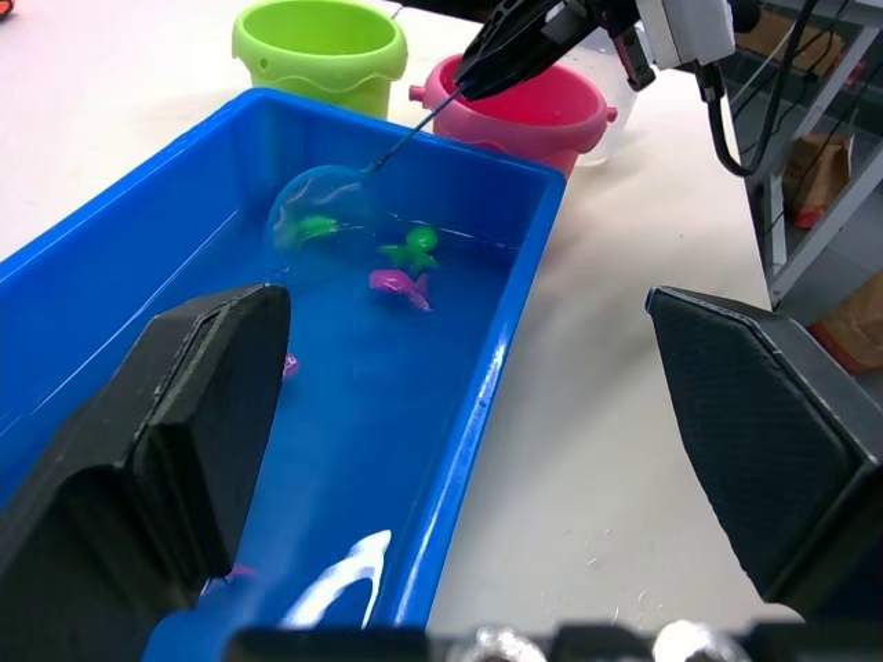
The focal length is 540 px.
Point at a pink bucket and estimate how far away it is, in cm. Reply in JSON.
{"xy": [494, 123], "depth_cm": 30.9}
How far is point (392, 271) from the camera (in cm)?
30.2
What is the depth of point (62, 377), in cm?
22.2
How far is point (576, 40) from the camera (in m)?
0.265
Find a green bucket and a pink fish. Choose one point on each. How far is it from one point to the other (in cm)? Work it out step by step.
Green bucket: pixel (298, 62), depth ~ 31.2 cm
Pink fish: pixel (393, 282), depth ~ 29.3 cm
Gap across the image ~ 14.1 cm
Depth gap = 31.2 - 29.3 = 1.9 cm
Total distance = sqrt(gap across the image**2 + depth gap**2) = sqrt(14.1**2 + 1.9**2) = 14.2 cm
